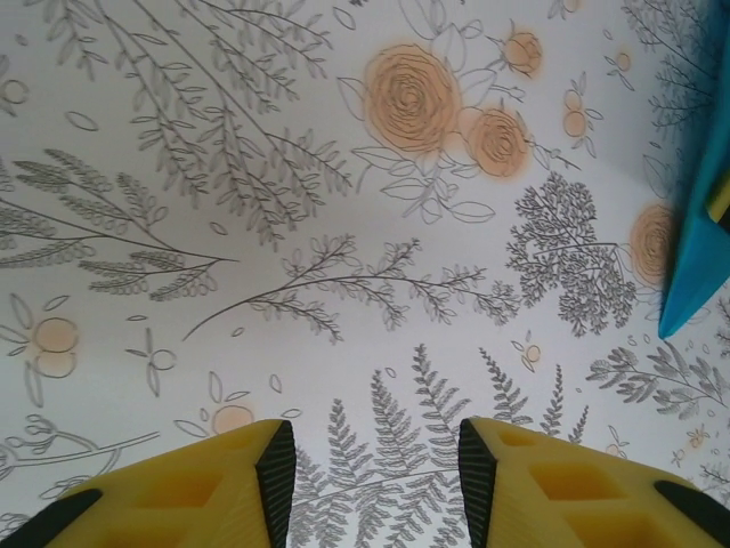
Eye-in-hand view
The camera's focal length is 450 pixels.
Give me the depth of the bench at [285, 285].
15.1 cm
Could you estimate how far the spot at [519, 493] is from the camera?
6.1 cm
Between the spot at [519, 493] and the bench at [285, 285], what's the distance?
10.5 cm
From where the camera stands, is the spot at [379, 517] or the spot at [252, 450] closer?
The spot at [252, 450]
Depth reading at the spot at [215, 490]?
6.8 cm
